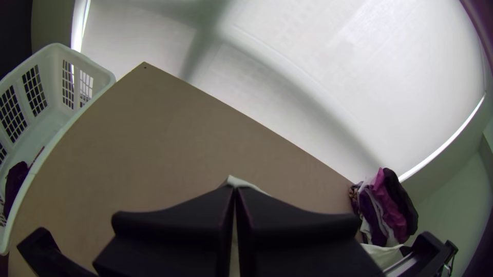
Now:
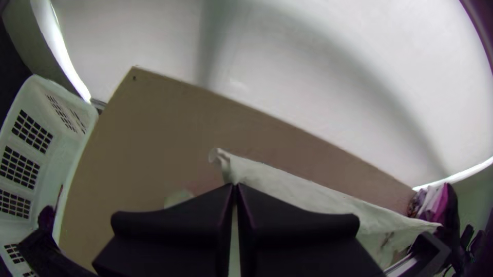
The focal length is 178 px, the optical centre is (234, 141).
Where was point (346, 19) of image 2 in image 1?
[271, 46]
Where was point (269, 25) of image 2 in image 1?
[230, 50]
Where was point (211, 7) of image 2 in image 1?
[201, 36]
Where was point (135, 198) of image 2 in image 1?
[137, 123]
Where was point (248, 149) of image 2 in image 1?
[210, 114]
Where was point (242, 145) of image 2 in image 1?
[207, 112]
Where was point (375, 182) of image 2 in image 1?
[305, 160]
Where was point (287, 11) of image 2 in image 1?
[240, 43]
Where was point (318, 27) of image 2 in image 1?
[256, 52]
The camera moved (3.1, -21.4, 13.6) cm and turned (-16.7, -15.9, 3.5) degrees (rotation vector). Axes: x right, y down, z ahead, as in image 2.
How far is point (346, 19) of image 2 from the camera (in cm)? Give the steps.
Same point in image 1: (271, 46)
Lens distortion: too large to triangulate
Estimated depth: about 16.8 cm
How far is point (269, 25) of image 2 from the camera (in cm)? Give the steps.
Same point in image 1: (230, 50)
Lens distortion: too large to triangulate
Estimated depth: about 22.7 cm
